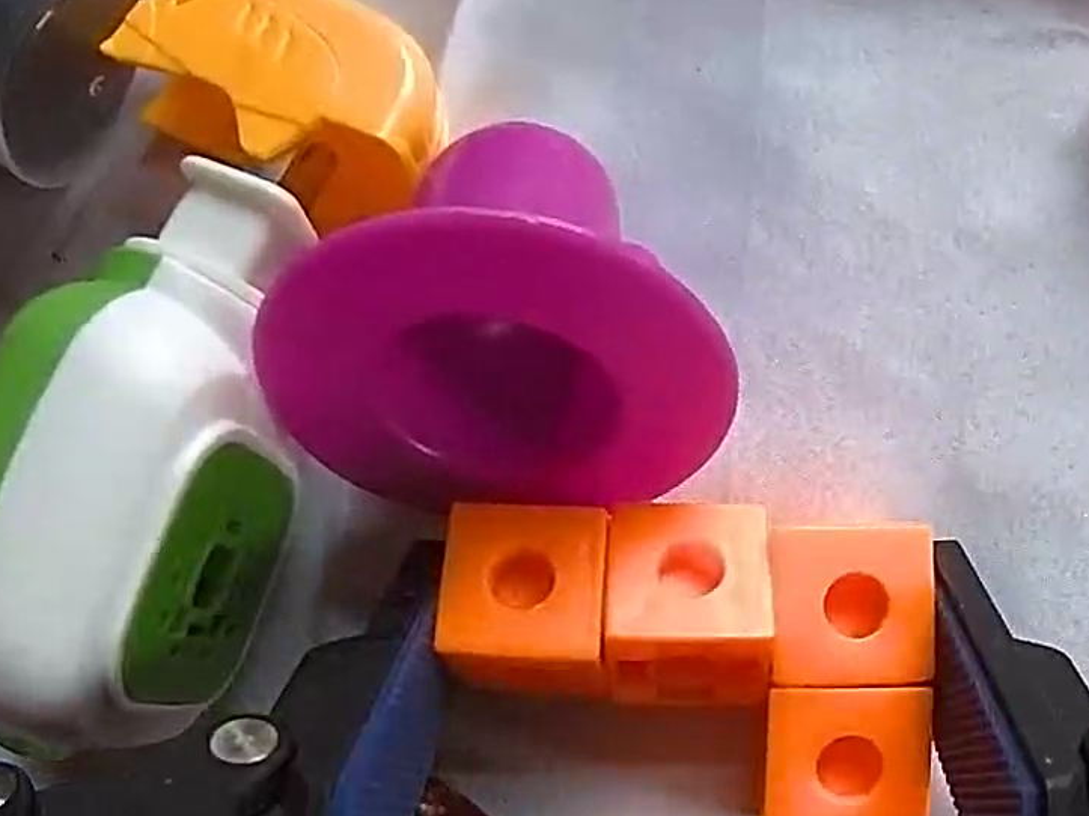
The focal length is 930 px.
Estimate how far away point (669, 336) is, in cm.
9.8
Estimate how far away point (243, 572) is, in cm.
10.9
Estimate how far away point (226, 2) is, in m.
0.132
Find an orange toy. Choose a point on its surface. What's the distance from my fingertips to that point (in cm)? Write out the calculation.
Where the fingertips would meet: at (691, 572), depth ≈ 12.9 cm
Orange toy: at (686, 565), depth ≈ 10.5 cm
Forward = object depth − fingertip depth = 10.5 − 12.9 = -2.4 cm
Right of the fingertips ≈ -0.1 cm
Down from the fingertips ≈ -0.8 cm
Total distance = √(forward² + right² + down²) = √((-2.4)² + (-0.1)² + (-0.8)²) = 2.5 cm
